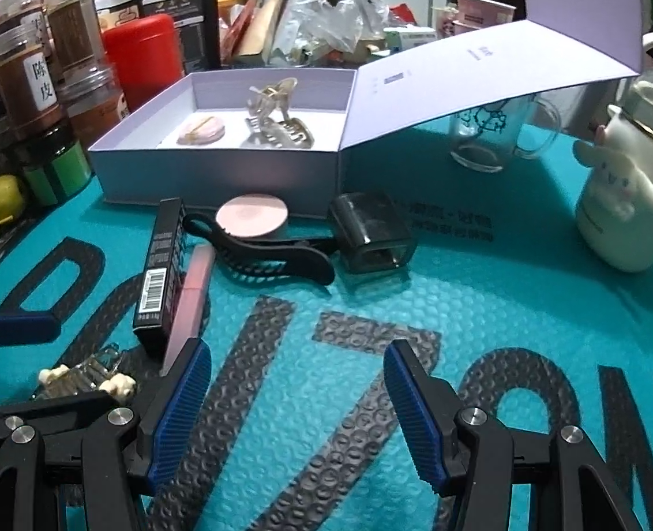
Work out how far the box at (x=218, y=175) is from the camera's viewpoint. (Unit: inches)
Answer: Estimated at 9.8 in.
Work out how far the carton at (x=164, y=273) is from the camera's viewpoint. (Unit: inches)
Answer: Estimated at 7.5 in.
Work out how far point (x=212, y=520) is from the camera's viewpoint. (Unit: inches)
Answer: Estimated at 4.8 in.
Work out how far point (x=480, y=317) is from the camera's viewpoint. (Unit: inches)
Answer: Estimated at 7.9 in.
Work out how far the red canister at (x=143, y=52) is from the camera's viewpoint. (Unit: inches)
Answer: Estimated at 12.6 in.
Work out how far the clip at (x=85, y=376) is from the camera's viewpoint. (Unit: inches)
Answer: Estimated at 5.2 in.
